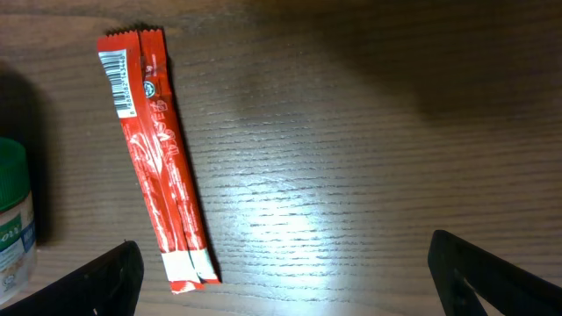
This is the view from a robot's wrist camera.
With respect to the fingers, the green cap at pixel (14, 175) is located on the left.
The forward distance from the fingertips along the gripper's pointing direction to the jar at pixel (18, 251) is 2 inches.
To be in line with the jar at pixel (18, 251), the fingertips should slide 6 inches to the left.
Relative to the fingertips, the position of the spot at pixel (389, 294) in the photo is lower.
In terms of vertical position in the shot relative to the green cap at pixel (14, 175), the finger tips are further down.
